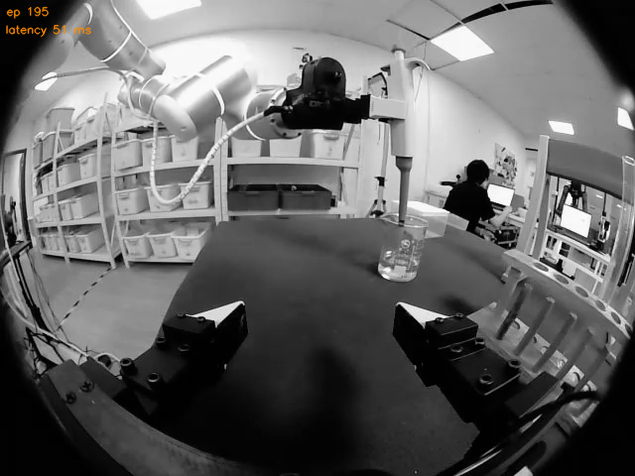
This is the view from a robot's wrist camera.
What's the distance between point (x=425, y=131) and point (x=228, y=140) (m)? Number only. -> 2.39
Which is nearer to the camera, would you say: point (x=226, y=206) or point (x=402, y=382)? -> point (x=402, y=382)
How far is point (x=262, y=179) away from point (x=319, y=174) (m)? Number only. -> 0.62
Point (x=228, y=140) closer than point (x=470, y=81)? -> Yes.
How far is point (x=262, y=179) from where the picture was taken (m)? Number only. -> 2.10
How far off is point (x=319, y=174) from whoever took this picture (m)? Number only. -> 2.23
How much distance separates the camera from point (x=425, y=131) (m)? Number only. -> 2.33
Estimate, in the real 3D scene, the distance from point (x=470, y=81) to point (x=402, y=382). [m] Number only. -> 3.80
